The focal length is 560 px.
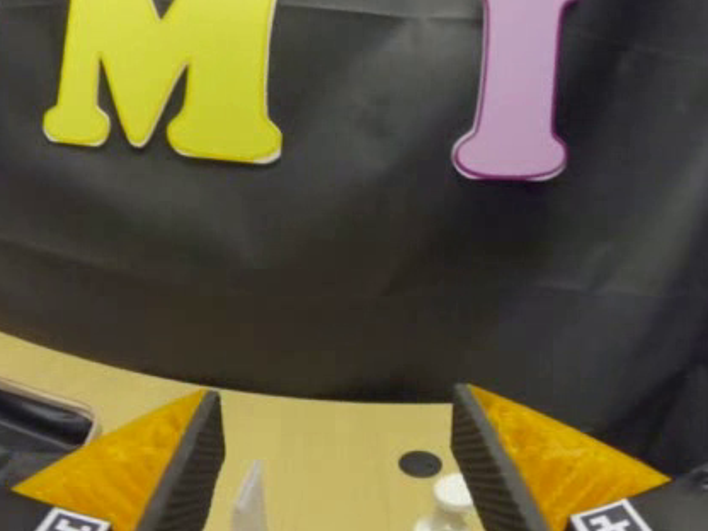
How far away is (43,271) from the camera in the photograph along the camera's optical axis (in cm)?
76.6

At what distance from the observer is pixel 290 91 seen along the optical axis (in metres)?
0.66

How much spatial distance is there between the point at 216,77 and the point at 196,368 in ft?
1.57

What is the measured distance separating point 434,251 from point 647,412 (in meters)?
0.53

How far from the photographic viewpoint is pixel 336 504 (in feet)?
1.93

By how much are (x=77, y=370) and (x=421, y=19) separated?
2.497ft

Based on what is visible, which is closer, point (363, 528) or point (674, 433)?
point (363, 528)

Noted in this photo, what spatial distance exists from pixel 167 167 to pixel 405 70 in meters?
0.34

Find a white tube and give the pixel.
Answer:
(252, 530)

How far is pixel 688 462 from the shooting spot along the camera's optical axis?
2.719 ft

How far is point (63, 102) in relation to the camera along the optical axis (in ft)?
2.20

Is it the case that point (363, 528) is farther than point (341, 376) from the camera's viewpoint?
No

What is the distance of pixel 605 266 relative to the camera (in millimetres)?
739

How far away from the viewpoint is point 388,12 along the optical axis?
0.62 meters

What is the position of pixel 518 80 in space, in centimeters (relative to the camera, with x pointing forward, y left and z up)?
(64.2, -20.9, 25.7)

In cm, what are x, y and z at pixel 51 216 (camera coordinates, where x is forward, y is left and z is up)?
(73.0, 44.1, 7.0)

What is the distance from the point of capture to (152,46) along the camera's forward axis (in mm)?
643
